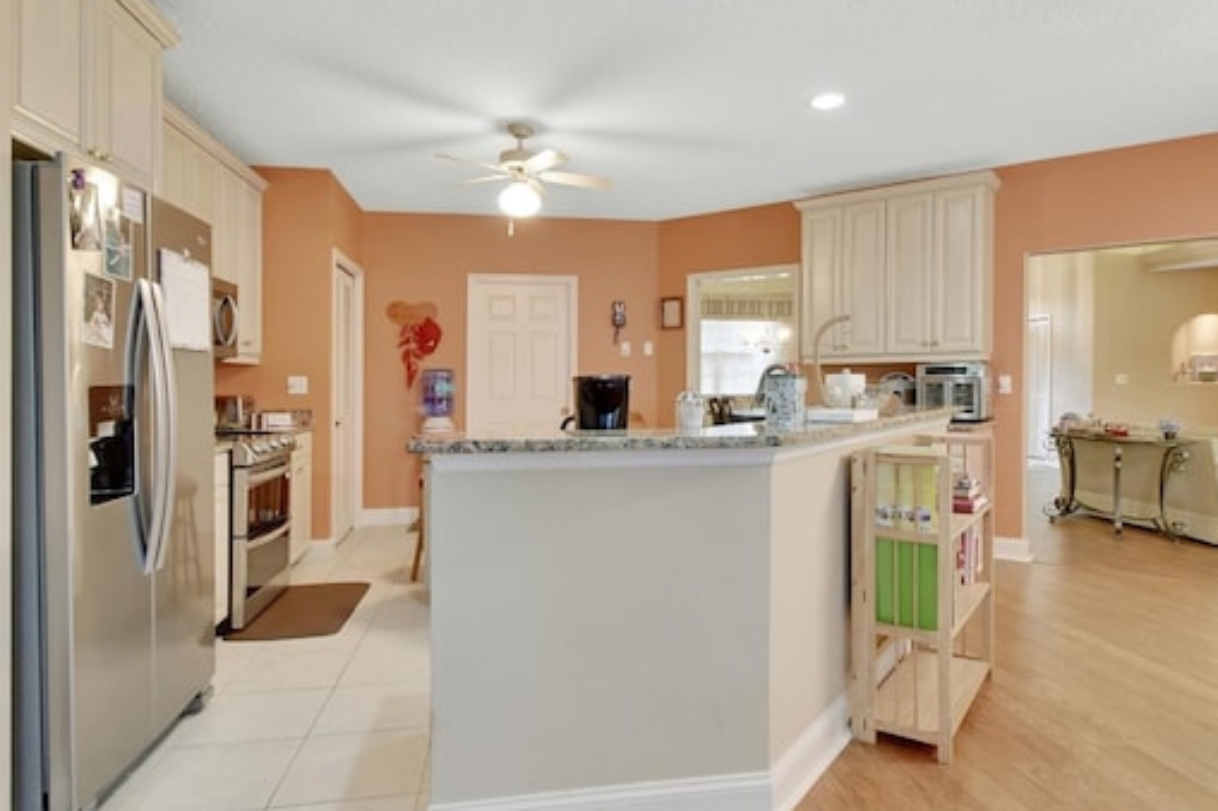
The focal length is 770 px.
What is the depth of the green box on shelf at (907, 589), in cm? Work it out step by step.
Endpoints: (906, 540), (907, 628)
Actual span: about 26.8 cm
Apparent span = sqrt((907 - 906)^2 + (628 - 540)^2) = 88 px
Distance from the camera = focal length * actual span / apparent span = 770 * 26.8 / 88 = 234.5 cm
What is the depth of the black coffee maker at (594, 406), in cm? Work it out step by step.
Endpoints: (566, 421), (629, 421)
Actual span: about 17.9 cm
Apparent span = 629 - 566 = 63 px
Distance from the camera = focal length * actual span / apparent span = 770 * 17.9 / 63 = 218.8 cm
